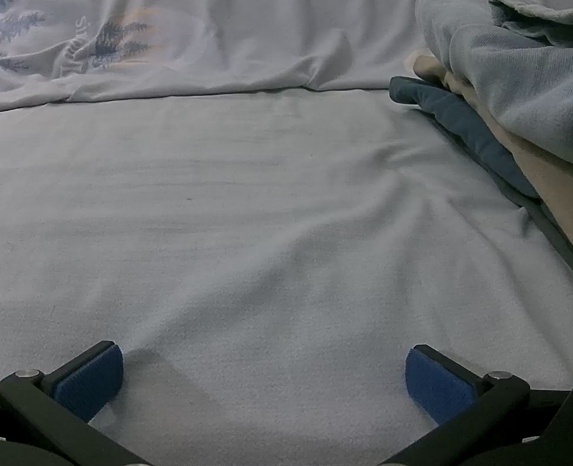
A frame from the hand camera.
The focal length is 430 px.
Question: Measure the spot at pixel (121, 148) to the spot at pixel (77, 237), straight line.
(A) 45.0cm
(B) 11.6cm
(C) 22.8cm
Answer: B

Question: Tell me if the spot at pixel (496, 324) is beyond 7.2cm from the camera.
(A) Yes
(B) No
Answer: A

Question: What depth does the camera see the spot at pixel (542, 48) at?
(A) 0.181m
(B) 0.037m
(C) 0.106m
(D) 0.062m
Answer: A

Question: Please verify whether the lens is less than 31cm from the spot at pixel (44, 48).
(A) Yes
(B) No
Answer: B

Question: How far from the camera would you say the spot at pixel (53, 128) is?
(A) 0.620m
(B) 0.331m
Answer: B

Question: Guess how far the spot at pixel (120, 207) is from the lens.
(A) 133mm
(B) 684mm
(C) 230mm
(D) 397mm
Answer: C

